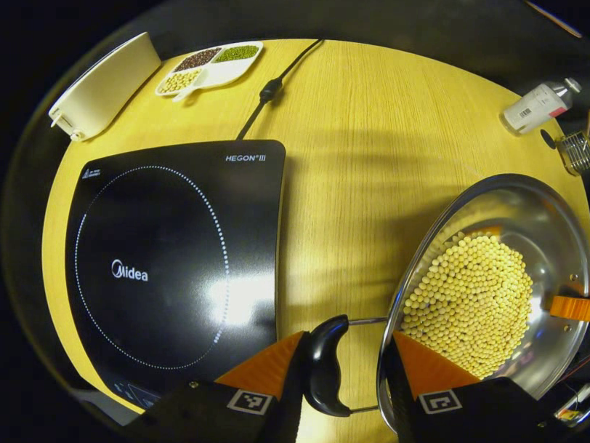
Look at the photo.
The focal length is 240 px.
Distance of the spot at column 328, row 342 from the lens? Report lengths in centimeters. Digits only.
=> 10.5
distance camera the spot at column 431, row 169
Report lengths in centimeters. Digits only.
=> 21.9
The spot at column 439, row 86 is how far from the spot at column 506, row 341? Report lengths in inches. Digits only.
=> 16.2
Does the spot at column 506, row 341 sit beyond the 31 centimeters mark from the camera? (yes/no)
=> No.
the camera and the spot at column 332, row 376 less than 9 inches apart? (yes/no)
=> Yes.
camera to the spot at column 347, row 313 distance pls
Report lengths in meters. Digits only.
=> 0.191
